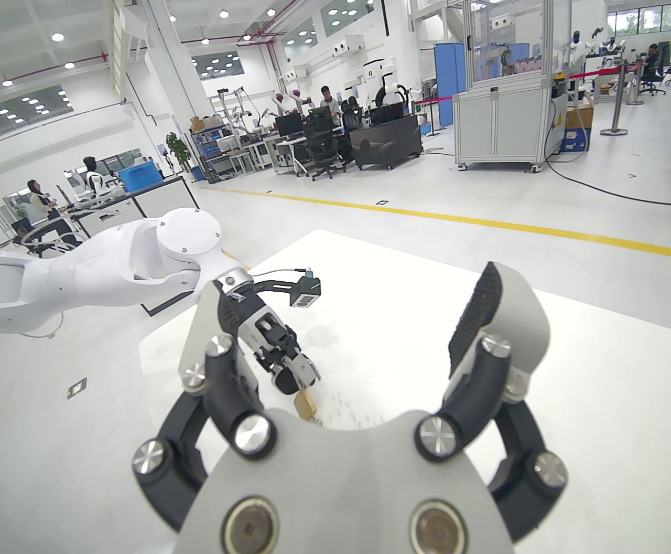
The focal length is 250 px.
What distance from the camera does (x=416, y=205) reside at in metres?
2.516

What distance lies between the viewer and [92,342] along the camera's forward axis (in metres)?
1.984

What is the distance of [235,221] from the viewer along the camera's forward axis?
3504 mm

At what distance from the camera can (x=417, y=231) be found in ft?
6.885

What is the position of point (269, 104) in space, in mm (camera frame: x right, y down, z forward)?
(-1863, -4077, 6094)

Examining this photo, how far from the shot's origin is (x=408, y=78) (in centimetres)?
635.5

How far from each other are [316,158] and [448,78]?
3.969 m

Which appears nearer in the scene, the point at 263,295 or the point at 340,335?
the point at 340,335

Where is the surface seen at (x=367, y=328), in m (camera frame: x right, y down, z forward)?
(0.045, 0.112, 0.452)

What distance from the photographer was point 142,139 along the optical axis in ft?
18.843

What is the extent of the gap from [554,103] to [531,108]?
0.773 feet

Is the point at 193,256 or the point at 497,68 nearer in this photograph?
the point at 193,256

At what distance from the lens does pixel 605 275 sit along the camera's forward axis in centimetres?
124.6

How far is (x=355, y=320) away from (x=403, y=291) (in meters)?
0.116

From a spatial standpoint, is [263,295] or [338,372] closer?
[338,372]

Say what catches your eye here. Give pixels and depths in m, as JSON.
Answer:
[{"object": "padlock", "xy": [305, 403], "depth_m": 0.344}]

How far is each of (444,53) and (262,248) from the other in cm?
611.0

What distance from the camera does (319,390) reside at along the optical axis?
1.225 feet
